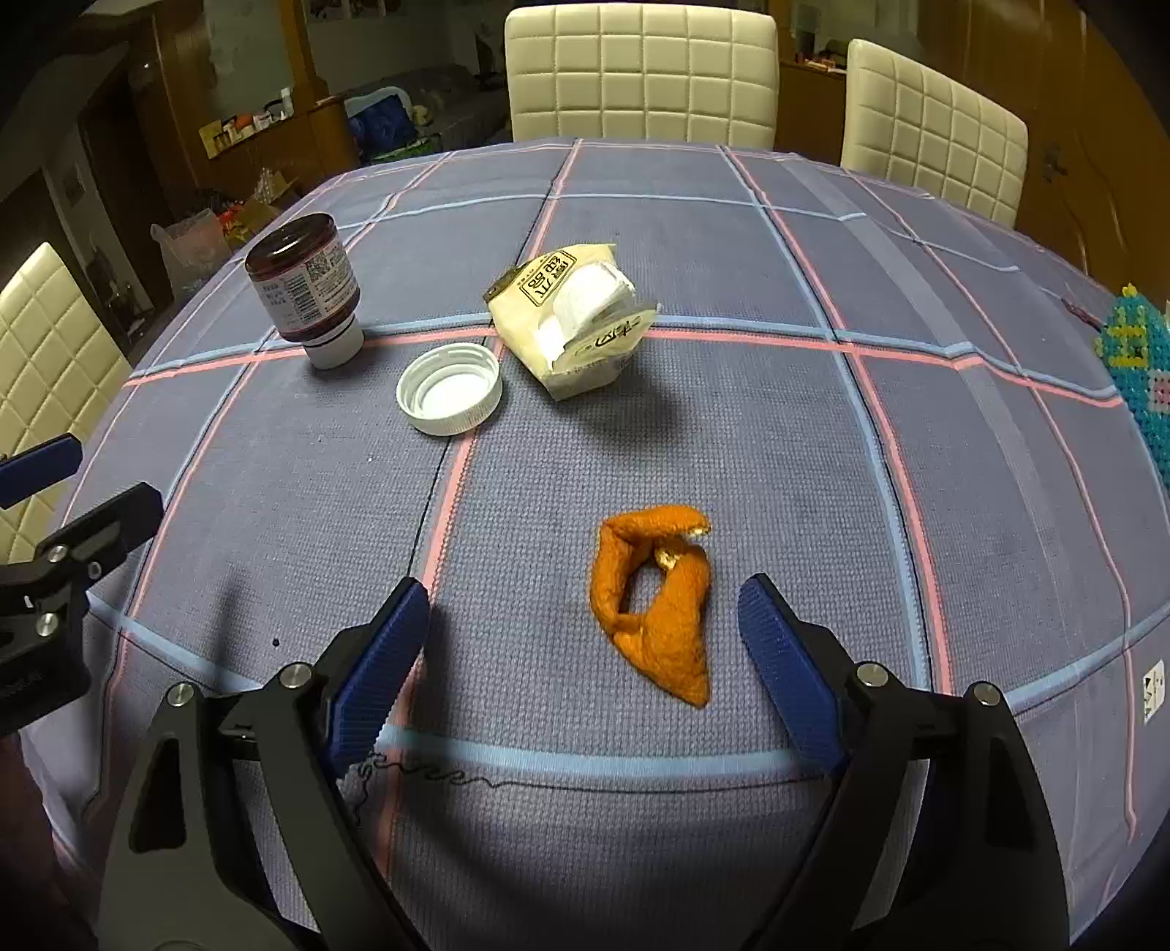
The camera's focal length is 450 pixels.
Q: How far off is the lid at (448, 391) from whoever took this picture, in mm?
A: 163 mm from the camera.
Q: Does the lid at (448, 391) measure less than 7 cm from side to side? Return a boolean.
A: true
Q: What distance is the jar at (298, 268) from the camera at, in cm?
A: Somewhere near 13.9 cm.
